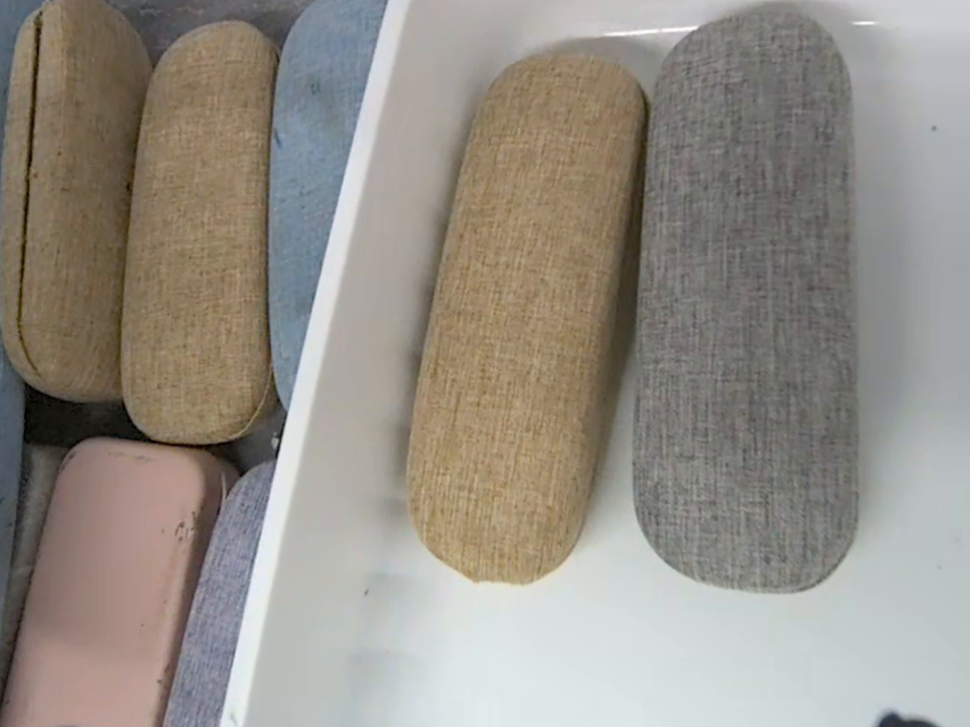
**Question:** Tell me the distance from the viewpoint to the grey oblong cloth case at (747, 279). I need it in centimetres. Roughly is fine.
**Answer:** 25 centimetres

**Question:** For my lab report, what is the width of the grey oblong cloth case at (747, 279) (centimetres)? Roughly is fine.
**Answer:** 6 centimetres

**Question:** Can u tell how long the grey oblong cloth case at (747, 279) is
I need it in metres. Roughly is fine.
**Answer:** 0.16 metres

